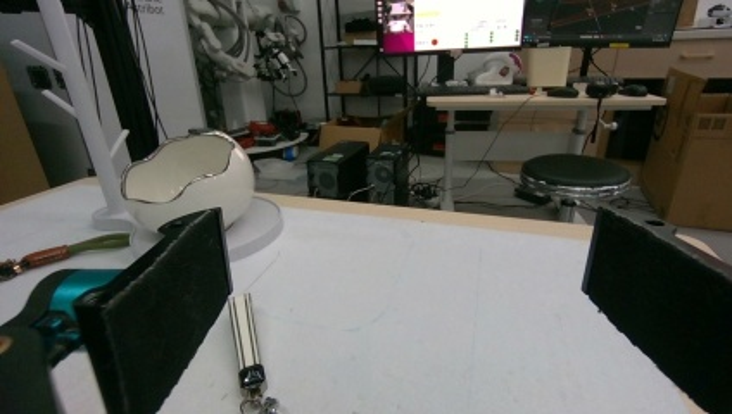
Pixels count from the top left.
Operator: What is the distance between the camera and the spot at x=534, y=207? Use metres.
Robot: 2.01 metres.
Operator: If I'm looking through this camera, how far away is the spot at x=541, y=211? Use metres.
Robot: 1.98 metres.
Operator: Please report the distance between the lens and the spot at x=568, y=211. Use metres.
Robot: 1.27 metres.
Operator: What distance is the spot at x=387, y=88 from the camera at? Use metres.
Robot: 2.94 metres.
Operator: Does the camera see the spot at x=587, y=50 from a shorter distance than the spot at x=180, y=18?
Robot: Yes.
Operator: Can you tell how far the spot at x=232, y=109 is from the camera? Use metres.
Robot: 2.98 metres.
